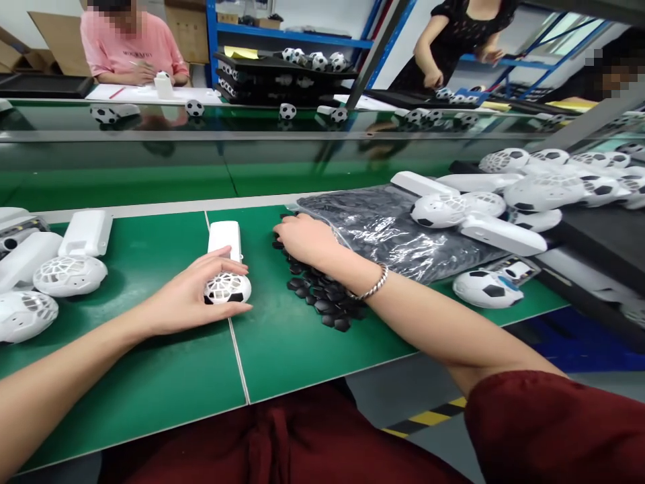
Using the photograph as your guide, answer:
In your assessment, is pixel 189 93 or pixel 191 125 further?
pixel 189 93

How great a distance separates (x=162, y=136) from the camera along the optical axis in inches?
39.93

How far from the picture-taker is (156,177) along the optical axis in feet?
3.513

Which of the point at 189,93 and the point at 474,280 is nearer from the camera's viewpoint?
the point at 474,280

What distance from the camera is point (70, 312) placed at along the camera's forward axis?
173 millimetres

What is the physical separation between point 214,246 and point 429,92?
214.4 cm

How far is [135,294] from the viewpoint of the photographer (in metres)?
0.215

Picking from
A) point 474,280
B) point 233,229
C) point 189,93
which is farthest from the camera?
point 189,93

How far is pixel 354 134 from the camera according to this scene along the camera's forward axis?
3.076m

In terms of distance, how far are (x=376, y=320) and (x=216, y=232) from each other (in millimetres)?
272

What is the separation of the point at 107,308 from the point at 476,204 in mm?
539

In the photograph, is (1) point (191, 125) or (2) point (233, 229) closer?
(2) point (233, 229)

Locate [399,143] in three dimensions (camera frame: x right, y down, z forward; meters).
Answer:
(0.647, -1.181, 2.143)

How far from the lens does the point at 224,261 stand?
212 mm

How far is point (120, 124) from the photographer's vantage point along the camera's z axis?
503mm

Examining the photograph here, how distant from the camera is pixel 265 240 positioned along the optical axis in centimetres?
33.2

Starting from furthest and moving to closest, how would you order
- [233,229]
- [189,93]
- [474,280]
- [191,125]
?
[189,93]
[191,125]
[474,280]
[233,229]

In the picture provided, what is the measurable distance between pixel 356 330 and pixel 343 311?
0.103ft

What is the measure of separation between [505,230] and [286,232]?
0.996ft

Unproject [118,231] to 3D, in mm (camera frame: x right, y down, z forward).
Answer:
(-316, -21, 255)

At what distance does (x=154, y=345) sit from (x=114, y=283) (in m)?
0.121

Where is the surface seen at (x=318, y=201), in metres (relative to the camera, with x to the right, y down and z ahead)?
(-0.010, -0.096, 0.386)

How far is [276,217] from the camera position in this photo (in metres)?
0.371
